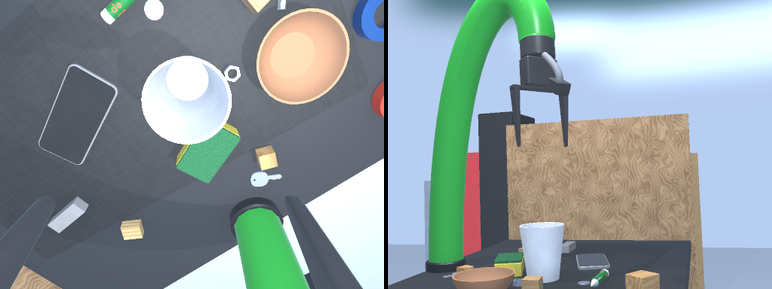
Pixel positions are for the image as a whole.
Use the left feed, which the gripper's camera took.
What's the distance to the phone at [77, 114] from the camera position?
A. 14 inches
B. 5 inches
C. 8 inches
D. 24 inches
A. 14 inches
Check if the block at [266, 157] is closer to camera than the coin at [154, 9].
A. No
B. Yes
A. No
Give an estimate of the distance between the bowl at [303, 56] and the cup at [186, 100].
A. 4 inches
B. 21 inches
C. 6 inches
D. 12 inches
C. 6 inches
